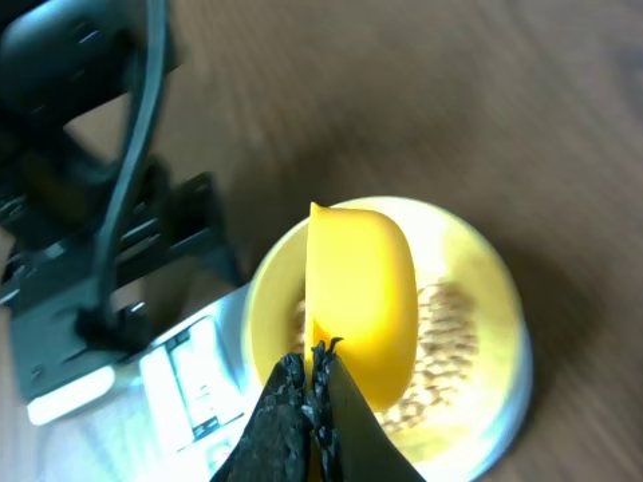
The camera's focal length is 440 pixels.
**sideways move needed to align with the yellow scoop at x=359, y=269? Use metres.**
right: 0.017 metres

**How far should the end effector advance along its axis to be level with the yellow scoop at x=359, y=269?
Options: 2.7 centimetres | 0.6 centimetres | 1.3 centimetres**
2.7 centimetres

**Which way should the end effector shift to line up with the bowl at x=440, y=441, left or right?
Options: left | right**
right

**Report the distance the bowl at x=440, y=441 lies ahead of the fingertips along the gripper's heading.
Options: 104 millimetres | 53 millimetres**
53 millimetres

